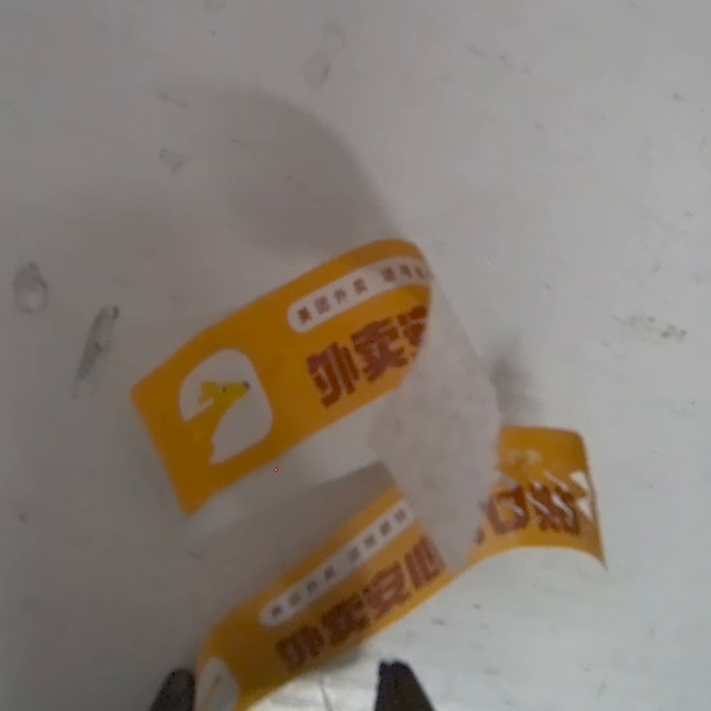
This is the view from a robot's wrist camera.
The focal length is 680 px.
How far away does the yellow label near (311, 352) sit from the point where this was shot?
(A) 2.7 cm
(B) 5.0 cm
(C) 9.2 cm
(C)
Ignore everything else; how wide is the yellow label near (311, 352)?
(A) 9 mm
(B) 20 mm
(B)
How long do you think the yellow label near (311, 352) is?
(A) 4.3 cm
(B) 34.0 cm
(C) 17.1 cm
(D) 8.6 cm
(A)
